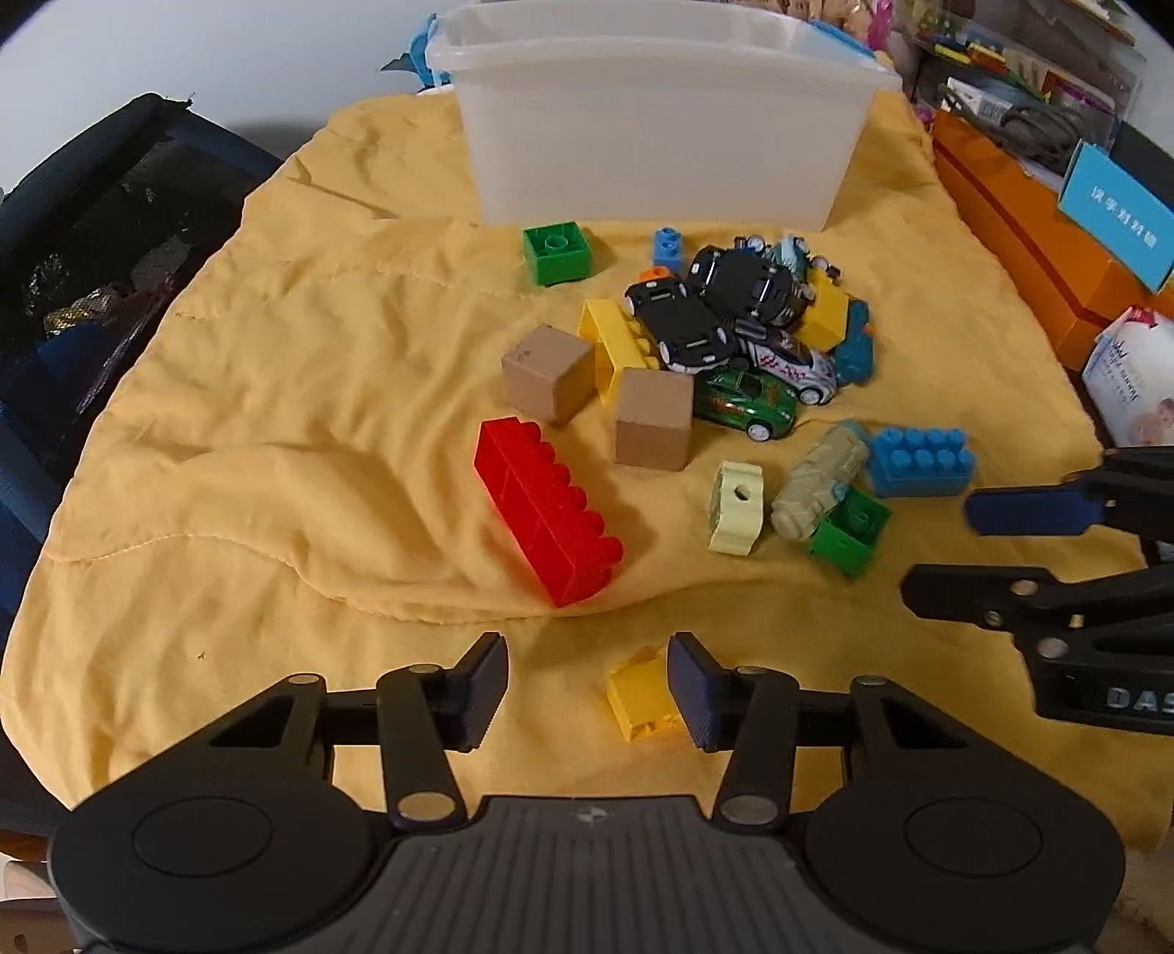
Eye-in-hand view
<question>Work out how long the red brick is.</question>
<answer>7.8 centimetres</answer>
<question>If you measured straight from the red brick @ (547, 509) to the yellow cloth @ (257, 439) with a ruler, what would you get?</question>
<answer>16.4 centimetres</answer>
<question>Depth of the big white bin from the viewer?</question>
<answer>26.2 centimetres</answer>
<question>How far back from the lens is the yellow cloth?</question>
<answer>23.9 centimetres</answer>
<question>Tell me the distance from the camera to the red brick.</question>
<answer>19.2 centimetres</answer>
